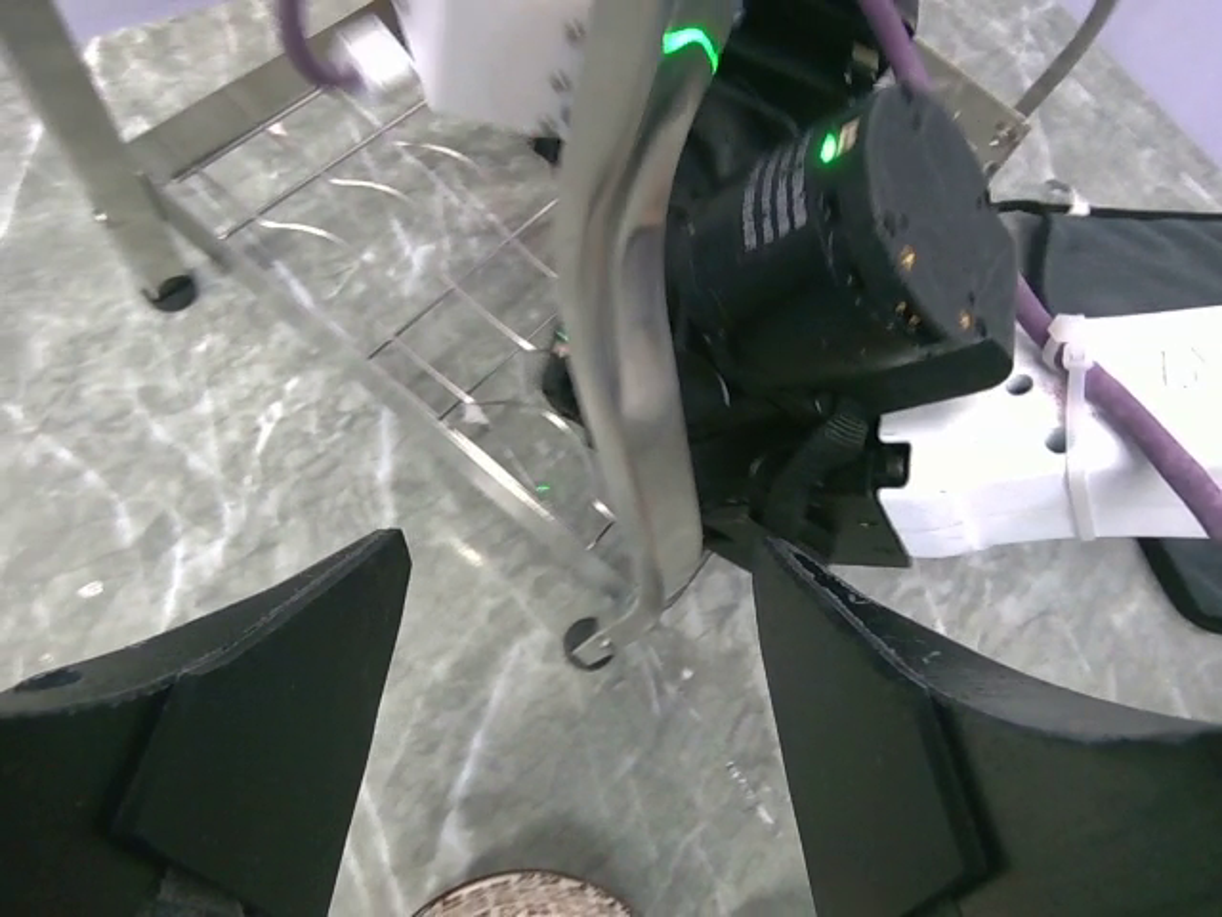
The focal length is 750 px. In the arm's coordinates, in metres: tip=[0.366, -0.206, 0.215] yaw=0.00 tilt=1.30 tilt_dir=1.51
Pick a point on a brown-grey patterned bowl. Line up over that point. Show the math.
Brown-grey patterned bowl: pixel (558, 889)
Spot straight below the gripper: (500, 678)
Offset right in the picture ≈ 0.020 m
Offset up in the picture ≈ -0.076 m
Picture right, in the arm's axes = (cos(yaw), sin(yaw)) = (cos(0.00), sin(0.00)) = (1.000, 0.000)
Picture up, in the arm's axes = (-sin(yaw), cos(yaw)) = (0.000, 1.000)
Move = offset right · picture right + offset up · picture up = 0.020 · (1.000, 0.000) + (-0.076) · (0.000, 1.000) = (0.020, -0.076) m
Target = tip + move = (0.366, -0.206) + (0.020, -0.076) = (0.386, -0.282) m
Length of the move = √(0.020² + (-0.076)²) = 0.079 m
Lined up to begin with (within 0.02 m)? 0.079 ≥ 0.02, so no
